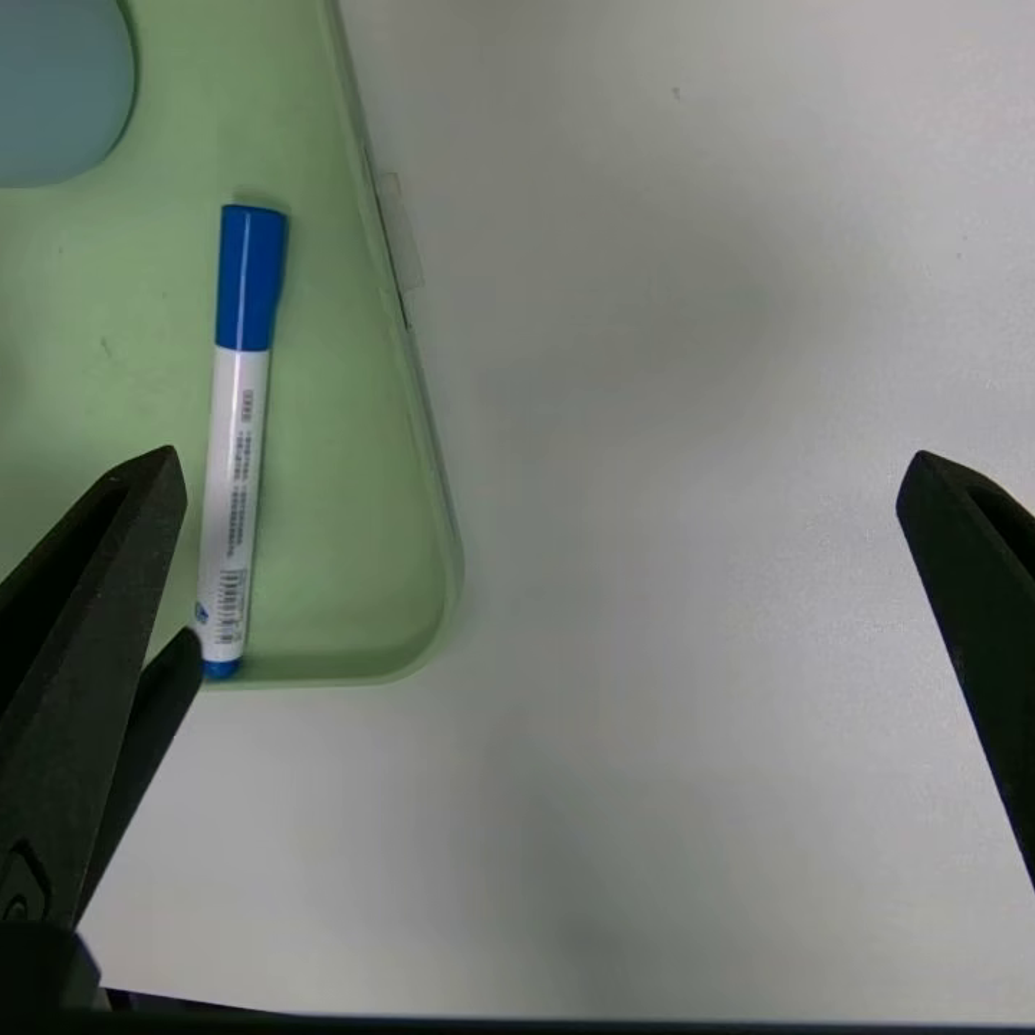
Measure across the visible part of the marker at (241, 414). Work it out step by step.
Actual span ~ 14.4 cm
Endpoints: (224, 677), (255, 208)
Span in pixels = sqrt((255 - 224)**2 + (677 - 208)**2) = 470 px
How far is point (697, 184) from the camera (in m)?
0.22
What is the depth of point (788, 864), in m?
0.26
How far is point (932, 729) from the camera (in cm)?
23.2
